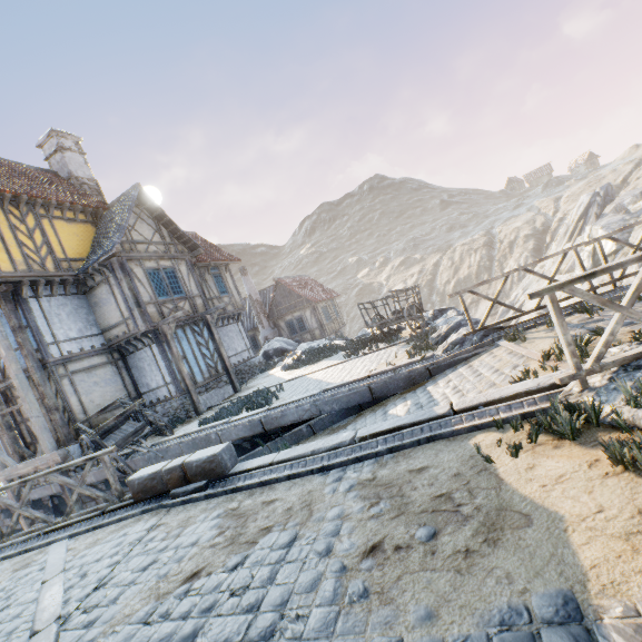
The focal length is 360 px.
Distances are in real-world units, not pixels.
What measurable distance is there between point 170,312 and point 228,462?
36.1ft

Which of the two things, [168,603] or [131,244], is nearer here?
[168,603]

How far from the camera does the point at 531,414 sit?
4.04 m

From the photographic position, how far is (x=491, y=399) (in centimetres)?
459

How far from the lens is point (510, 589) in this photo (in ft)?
7.04

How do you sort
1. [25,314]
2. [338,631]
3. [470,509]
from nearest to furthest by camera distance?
[338,631], [470,509], [25,314]

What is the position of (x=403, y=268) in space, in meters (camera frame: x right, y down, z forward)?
(16.68, -10.39, 71.90)

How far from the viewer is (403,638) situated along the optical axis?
211 cm

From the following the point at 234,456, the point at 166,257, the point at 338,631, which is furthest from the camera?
the point at 166,257

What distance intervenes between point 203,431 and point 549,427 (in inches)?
367

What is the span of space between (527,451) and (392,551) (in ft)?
5.55

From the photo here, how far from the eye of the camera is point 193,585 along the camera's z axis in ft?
11.4

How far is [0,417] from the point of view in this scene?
522 inches

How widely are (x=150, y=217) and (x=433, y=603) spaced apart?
692 inches

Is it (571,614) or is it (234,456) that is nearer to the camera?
(571,614)

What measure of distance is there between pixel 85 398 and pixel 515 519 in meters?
14.8

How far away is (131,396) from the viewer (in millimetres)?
15004

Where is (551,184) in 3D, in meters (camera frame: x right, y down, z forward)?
(49.69, -29.31, 76.82)

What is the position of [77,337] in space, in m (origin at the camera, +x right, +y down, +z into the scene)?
(-9.38, 0.68, 13.86)

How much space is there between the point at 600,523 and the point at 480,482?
1.02m

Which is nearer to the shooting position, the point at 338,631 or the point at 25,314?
the point at 338,631

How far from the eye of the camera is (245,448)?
10019 mm

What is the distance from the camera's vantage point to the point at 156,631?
303cm
